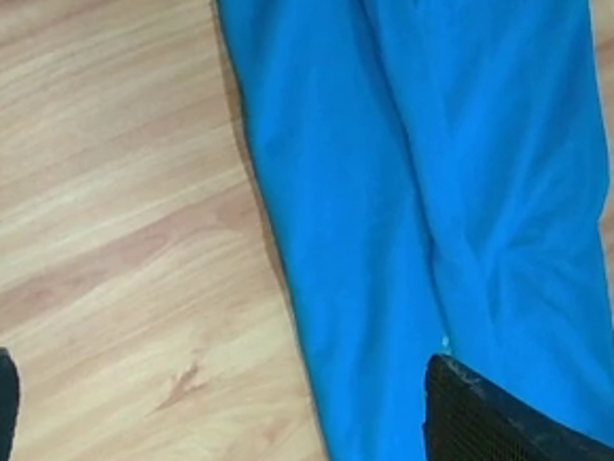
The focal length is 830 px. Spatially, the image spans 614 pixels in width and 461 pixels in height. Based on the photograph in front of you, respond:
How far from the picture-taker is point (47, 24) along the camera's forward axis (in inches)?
10.81

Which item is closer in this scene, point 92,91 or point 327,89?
point 92,91

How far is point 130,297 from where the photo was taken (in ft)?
1.019

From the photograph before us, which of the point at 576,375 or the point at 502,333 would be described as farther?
the point at 576,375

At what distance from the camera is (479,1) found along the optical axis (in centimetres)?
36.9

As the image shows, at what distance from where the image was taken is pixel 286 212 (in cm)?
33.3

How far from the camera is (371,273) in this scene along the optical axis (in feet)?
1.194

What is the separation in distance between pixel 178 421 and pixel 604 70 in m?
0.276

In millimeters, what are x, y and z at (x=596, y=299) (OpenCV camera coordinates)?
(152, 37, 453)

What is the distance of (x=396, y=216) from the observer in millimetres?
363

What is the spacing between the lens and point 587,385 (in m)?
0.459

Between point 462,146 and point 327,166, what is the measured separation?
7.4cm

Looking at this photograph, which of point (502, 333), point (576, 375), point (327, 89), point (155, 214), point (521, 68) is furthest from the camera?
point (576, 375)

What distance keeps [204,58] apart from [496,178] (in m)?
0.157

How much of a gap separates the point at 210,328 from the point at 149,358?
0.093 ft

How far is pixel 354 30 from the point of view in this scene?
334 millimetres

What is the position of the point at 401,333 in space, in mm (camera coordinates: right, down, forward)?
(42, 47, 378)

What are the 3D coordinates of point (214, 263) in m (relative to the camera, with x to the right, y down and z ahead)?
(-0.037, 0.013, 0.329)

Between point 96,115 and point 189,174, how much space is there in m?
0.044

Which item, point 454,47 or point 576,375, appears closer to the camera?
point 454,47

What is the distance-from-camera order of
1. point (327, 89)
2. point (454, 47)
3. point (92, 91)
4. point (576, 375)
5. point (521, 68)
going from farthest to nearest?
point (576, 375), point (521, 68), point (454, 47), point (327, 89), point (92, 91)

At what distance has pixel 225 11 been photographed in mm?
306

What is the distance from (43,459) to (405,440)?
0.175 meters
